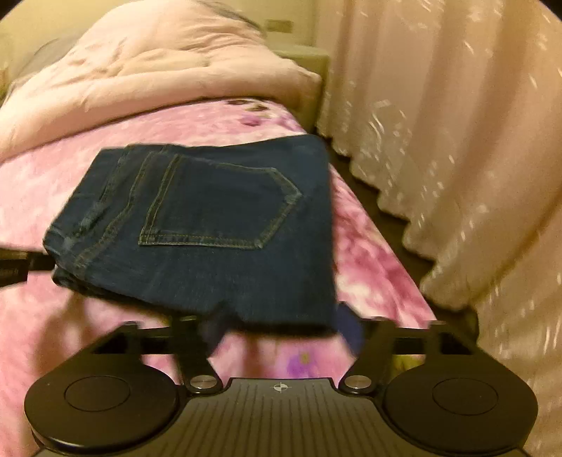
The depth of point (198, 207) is 8.3 inches.
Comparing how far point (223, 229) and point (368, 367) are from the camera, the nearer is point (368, 367).
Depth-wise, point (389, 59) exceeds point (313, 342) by 23.6 inches.
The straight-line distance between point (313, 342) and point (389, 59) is 41.8 inches.
